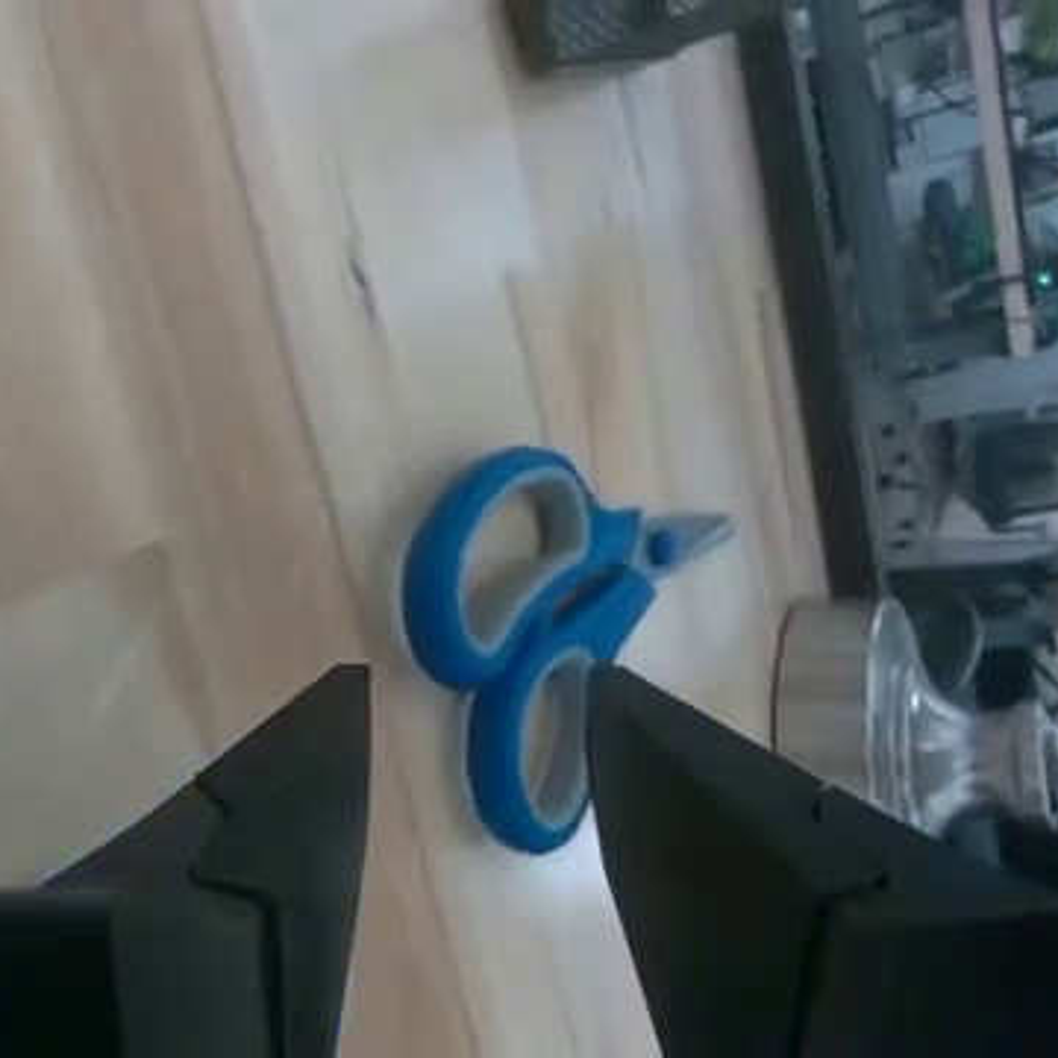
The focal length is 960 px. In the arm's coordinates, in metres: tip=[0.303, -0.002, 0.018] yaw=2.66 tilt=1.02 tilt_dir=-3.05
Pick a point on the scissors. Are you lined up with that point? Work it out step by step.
Scissors: at (509, 642)
Spot straight below the gripper: (252, 687)
Error right in the image ≈ 0.055 m
Error up in the image ≈ 0.006 m
Image right, in the arm's axes = (cos(yaw), sin(yaw)) = (cos(2.66), sin(2.66)) = (-0.886, 0.463)
Image up, in the arm's axes = (-sin(yaw), cos(yaw)) = (-0.463, -0.886)
Move = error right · image right + error up · image up = 0.055 · (-0.886, 0.463) + 0.006 · (-0.463, -0.886) = (-0.052, 0.020) m
New position = tip + move = (0.303, -0.002) + (-0.052, 0.020) = (0.251, 0.018) m
Length of the move = √((-0.052)² + 0.020²) = 0.056 m
Lined up (within 0.02 m)? 0.056 ≥ 0.02, so no
